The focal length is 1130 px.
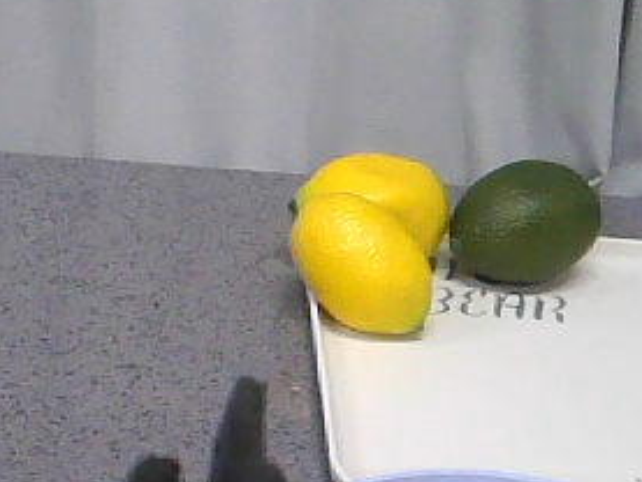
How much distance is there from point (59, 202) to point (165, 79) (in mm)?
110

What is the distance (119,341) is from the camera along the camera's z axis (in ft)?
1.78

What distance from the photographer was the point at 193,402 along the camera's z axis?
0.51m

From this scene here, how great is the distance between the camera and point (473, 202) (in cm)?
62.9

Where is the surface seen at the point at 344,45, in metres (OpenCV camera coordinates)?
(0.014, -0.123, 0.726)

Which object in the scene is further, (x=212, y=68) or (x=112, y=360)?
(x=212, y=68)

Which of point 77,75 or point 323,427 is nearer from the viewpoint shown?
point 323,427

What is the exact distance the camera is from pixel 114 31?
2.299 ft

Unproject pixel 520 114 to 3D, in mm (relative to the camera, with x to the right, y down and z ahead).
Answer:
(130, -83, 768)

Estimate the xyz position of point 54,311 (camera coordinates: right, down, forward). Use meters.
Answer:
(-0.133, 0.035, 0.560)

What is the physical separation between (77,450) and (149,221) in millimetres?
228

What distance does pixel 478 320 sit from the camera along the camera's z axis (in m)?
0.61

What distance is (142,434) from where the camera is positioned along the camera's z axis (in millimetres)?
478

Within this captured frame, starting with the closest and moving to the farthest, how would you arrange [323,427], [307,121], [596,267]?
[323,427], [596,267], [307,121]

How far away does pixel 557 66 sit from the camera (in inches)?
29.46

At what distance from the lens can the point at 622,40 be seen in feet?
2.44

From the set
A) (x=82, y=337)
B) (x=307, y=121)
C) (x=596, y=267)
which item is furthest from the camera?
(x=307, y=121)

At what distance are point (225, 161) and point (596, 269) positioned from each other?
0.808 feet

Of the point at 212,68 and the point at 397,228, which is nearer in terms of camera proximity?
the point at 397,228

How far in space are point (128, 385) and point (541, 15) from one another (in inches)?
14.77

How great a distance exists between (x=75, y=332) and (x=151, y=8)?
0.24 metres

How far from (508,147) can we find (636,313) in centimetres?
18.1

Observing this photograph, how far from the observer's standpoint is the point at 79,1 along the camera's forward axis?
68.8 cm
